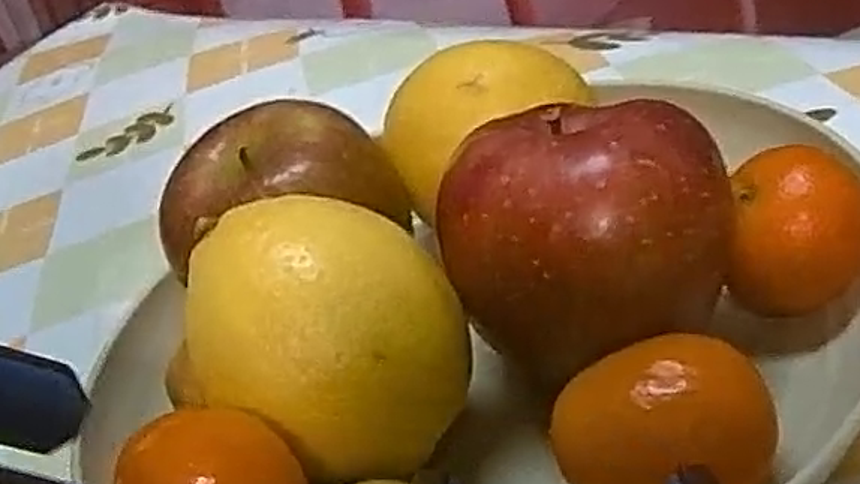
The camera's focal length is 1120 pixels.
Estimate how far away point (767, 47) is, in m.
0.388
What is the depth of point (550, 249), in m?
0.212
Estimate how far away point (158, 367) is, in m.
0.274
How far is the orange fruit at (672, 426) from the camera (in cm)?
20.7
